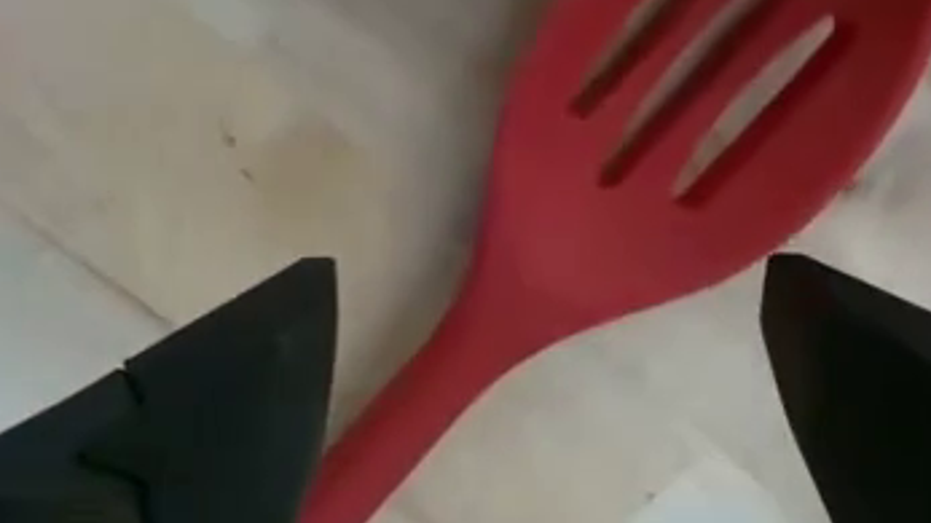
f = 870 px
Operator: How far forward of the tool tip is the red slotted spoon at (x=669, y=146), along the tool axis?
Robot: 0.041 m.
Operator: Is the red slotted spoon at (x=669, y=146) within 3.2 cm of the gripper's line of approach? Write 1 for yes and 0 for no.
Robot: 1
